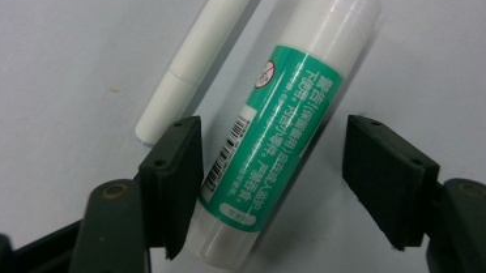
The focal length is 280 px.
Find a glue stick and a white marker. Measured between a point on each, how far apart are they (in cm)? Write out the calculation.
Glue stick: at (324, 35), depth ≈ 8.4 cm
White marker: at (186, 73), depth ≈ 10.4 cm
Gap in the image plane ≈ 4.6 cm
Depth gap = 10.4 − 8.4 = 2.0 cm
Distance = √(gap in the image plane² + depth gap²) = √(4.6² + 2.0²) = 5.0 cm
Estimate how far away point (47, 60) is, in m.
0.119
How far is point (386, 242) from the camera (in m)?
0.106
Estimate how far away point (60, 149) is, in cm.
11.9
